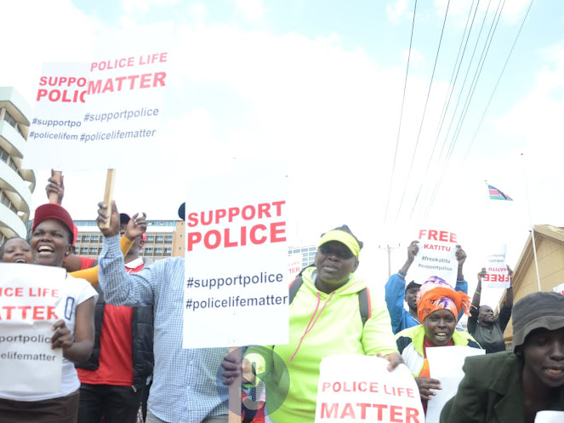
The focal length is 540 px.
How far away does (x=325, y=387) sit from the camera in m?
2.98

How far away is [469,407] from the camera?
2533 mm

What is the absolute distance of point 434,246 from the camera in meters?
7.01

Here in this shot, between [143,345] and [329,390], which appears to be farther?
[143,345]

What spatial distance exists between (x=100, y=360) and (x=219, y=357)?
115 cm

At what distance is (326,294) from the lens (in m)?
3.70

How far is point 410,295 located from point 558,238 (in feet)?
30.2

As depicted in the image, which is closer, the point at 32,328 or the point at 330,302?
the point at 32,328

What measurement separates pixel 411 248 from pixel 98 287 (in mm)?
4030

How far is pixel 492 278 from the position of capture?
8258 millimetres

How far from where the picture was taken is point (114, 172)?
358 centimetres

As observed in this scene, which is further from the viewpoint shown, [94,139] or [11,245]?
[94,139]

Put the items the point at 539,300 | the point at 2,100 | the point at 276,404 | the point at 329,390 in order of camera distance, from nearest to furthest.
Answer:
1. the point at 539,300
2. the point at 329,390
3. the point at 276,404
4. the point at 2,100

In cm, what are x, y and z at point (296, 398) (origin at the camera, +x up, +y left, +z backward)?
(-118, -9, -340)

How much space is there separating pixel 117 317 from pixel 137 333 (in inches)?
8.6

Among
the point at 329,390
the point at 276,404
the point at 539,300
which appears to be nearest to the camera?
the point at 539,300

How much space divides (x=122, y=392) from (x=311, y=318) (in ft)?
5.13

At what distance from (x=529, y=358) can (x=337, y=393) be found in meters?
1.01

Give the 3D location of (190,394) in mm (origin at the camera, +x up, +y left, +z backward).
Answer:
(-1087, 541, -3207)

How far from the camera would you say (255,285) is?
3.11 meters

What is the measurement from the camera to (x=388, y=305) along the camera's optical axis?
5488 mm

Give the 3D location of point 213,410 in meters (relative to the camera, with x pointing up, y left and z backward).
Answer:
(-1.19, 0.41, -3.23)

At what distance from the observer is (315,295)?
369cm
